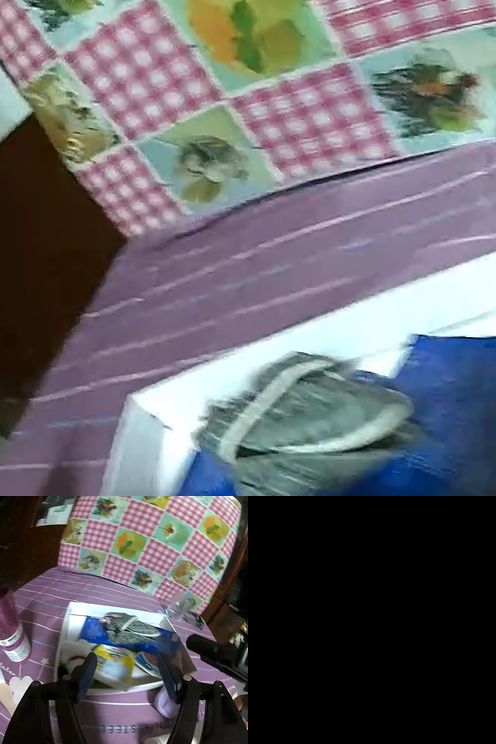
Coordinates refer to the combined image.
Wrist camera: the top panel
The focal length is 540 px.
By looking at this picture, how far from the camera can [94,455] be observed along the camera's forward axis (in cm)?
40.0

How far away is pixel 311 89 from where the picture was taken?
0.456 m

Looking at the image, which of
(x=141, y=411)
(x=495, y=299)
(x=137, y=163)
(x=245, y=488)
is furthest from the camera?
(x=137, y=163)

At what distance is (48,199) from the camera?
707 mm

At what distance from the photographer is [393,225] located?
41.3 cm

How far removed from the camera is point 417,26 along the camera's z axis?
0.378 meters

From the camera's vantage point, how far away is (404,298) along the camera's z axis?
28.5 cm

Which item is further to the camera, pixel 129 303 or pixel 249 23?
pixel 129 303

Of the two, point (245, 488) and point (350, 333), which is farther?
point (350, 333)

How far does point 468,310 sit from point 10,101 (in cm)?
61.6

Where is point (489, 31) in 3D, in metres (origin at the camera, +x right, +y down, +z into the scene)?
(0.171, -0.174, 0.361)

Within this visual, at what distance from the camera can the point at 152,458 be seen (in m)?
0.334

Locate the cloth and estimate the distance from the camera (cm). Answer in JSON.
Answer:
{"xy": [308, 433], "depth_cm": 20.9}

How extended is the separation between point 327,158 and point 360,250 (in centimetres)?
13.5

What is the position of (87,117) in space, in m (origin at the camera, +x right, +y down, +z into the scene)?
(-0.171, -0.143, 0.552)

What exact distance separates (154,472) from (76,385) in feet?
0.706

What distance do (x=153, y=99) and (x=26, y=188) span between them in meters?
0.288

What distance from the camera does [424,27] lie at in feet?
1.236
